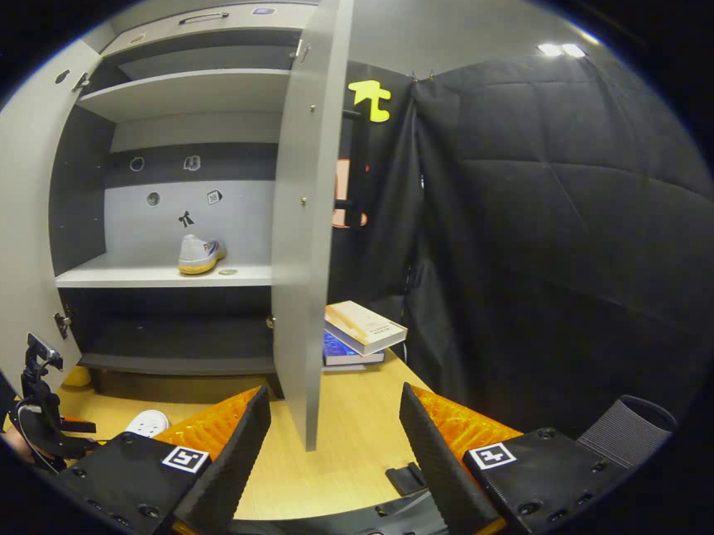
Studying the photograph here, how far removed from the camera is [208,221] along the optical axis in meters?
0.606

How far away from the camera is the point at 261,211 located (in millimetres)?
661

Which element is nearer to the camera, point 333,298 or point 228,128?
point 228,128

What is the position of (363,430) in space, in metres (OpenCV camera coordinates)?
(0.022, 0.389, 0.464)

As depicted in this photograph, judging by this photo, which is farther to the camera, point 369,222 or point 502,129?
point 369,222

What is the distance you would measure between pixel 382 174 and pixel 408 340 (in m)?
0.815

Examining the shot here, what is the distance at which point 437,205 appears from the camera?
39.21 inches

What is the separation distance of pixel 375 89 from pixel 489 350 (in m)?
1.289

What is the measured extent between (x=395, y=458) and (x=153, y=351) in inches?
21.80

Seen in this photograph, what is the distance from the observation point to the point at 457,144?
0.853m

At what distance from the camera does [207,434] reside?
7.5 centimetres

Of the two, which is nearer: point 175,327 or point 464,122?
point 175,327

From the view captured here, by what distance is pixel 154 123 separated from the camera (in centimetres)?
45.4

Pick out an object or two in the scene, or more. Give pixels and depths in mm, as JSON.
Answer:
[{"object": "shoe", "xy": [201, 254], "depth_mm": 360}]

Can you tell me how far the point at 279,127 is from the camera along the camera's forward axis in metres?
0.609

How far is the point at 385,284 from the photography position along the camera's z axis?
1.137m

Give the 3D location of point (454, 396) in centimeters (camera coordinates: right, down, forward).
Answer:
(42.0, 59.8, 93.3)

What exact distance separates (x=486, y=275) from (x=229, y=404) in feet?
2.911
